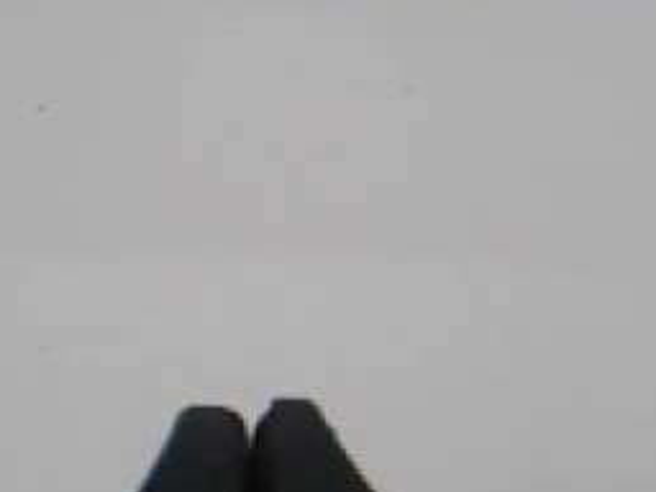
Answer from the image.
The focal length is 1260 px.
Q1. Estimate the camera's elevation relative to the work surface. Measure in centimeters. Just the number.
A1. 26.6

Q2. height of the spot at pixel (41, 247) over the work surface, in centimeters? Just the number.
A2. 0.0

